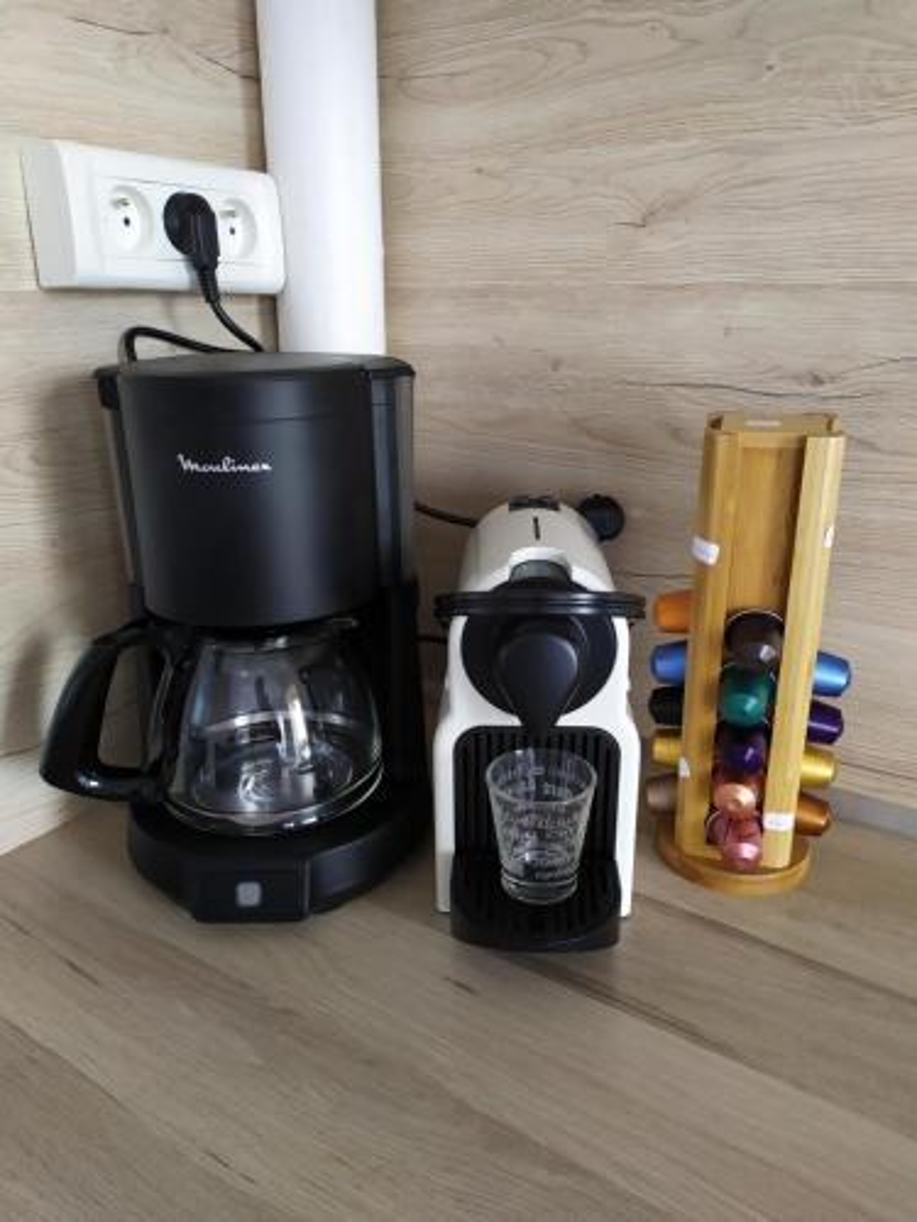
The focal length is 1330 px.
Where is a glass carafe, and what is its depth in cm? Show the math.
Location: (275, 734)
Opposite edges: (187, 819), (353, 658)
Size in pixels = sqrt((353 - 187)^2 + (819 - 658)^2) = 231 px
Actual size: about 14.5 cm
Depth = focal length * actual size / size in pixels = 1330 * 14.5 / 231 = 83.5 cm
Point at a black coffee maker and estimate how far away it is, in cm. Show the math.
Location: (262, 631)
Opposite edges: (257, 920), (267, 358)
Size in pixels = sqrt((267 - 257)^2 + (920 - 358)^2) = 562 px
Actual size: about 33.2 cm
Depth = focal length * actual size / size in pixels = 1330 * 33.2 / 562 = 78.6 cm
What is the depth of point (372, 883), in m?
0.81
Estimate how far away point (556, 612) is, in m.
0.71
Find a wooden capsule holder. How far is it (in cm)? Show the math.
Location: (742, 575)
Opposite edges: (732, 893), (776, 419)
Size in pixels = sqrt((776 - 732)^2 + (893 - 419)^2) = 476 px
Actual size: about 27.3 cm
Depth = focal length * actual size / size in pixels = 1330 * 27.3 / 476 = 76.3 cm
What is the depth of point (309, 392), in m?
0.73
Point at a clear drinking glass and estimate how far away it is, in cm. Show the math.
Location: (541, 819)
Opposite edges: (539, 903), (541, 749)
Size in pixels = sqrt((541 - 539)^2 + (903 - 749)^2) = 154 px
Actual size: about 9.0 cm
Depth = focal length * actual size / size in pixels = 1330 * 9.0 / 154 = 77.7 cm
